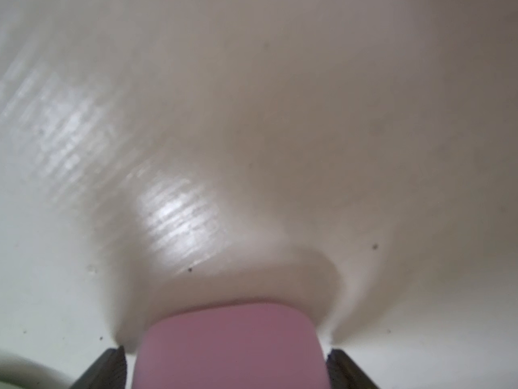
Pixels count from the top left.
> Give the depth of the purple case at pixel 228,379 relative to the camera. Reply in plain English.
Its depth is about 68 millimeters.
